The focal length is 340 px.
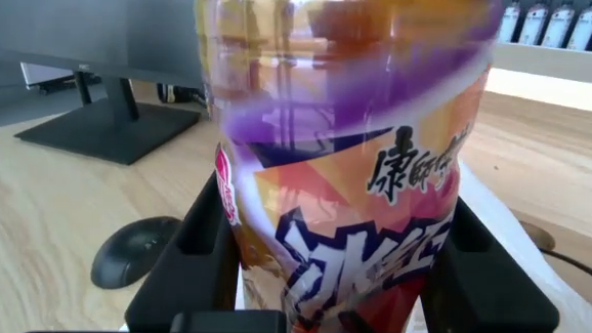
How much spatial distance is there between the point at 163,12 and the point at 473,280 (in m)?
0.388

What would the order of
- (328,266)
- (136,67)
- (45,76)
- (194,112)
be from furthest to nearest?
1. (45,76)
2. (194,112)
3. (136,67)
4. (328,266)

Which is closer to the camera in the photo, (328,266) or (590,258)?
(328,266)

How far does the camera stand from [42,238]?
317 millimetres

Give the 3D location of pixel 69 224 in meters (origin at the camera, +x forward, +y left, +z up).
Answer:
(0.333, 0.226, -0.058)

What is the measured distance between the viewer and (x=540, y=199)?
0.320 m

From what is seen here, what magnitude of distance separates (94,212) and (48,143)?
19.3 cm

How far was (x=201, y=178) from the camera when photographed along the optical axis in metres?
0.407

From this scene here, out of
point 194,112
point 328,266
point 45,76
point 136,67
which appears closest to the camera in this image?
point 328,266

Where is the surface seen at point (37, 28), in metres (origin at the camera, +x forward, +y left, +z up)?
(0.445, 0.345, 0.185)

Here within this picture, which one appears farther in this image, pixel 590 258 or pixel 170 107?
pixel 170 107

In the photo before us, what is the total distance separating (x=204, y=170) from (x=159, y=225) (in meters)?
0.126

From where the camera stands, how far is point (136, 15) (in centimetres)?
37.1

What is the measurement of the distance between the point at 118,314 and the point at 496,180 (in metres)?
0.364

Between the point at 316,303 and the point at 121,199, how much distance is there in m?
0.353

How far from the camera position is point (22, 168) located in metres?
0.426

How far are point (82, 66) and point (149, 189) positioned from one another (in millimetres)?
190

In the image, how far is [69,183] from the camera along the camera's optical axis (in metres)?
0.396

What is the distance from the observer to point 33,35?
1.487ft

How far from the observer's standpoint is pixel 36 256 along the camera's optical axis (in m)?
0.296

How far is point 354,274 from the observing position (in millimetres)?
73

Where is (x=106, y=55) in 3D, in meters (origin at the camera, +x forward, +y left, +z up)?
(0.405, 0.230, 0.134)

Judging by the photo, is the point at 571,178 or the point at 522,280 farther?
the point at 571,178
